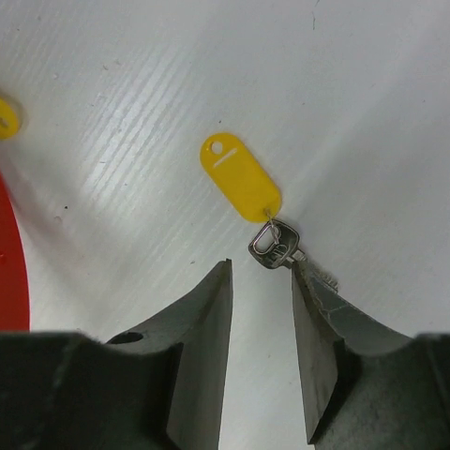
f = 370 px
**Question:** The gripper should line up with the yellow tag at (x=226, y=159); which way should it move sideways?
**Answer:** left

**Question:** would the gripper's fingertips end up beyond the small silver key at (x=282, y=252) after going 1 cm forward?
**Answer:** no

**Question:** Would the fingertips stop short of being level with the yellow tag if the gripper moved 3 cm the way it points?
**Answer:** yes

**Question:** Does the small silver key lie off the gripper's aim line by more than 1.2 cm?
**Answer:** yes

